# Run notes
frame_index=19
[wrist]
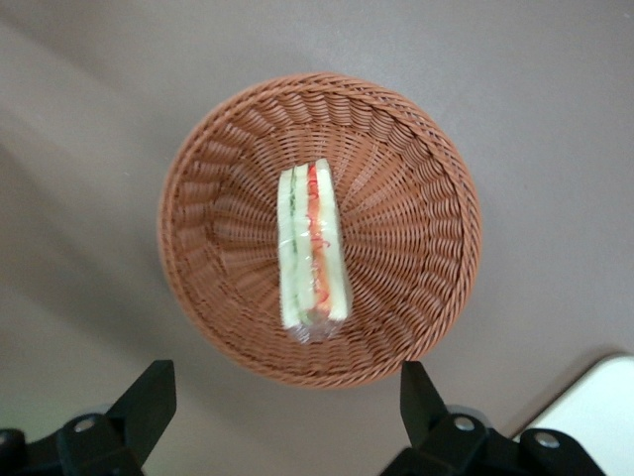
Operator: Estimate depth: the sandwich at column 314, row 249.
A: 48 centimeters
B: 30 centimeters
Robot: B: 30 centimeters
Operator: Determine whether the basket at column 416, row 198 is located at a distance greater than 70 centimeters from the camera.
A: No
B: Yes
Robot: A: No
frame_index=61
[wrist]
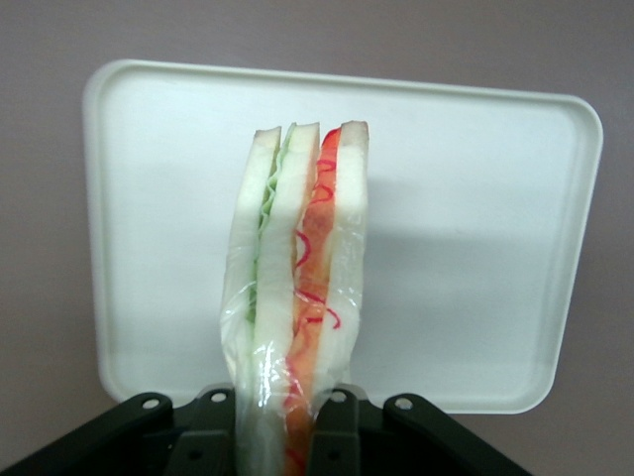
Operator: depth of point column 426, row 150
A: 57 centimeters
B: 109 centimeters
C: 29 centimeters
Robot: C: 29 centimeters
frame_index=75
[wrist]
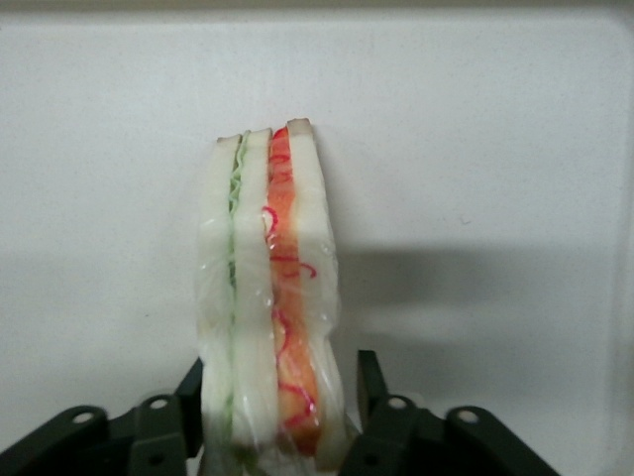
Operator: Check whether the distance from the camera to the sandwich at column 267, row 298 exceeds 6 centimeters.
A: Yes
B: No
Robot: A: Yes
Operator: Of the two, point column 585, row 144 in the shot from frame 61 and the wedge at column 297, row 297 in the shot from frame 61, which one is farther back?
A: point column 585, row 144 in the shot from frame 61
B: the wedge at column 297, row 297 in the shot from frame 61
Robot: A: point column 585, row 144 in the shot from frame 61
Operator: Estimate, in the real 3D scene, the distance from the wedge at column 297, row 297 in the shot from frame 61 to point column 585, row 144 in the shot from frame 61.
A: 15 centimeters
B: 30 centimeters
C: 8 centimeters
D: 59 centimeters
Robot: B: 30 centimeters
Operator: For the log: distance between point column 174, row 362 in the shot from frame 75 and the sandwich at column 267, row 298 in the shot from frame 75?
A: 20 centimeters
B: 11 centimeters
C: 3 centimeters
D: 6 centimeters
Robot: B: 11 centimeters
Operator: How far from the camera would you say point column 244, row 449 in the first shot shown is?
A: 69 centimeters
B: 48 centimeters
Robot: B: 48 centimeters
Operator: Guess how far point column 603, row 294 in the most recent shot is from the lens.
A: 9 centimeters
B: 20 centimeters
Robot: B: 20 centimeters
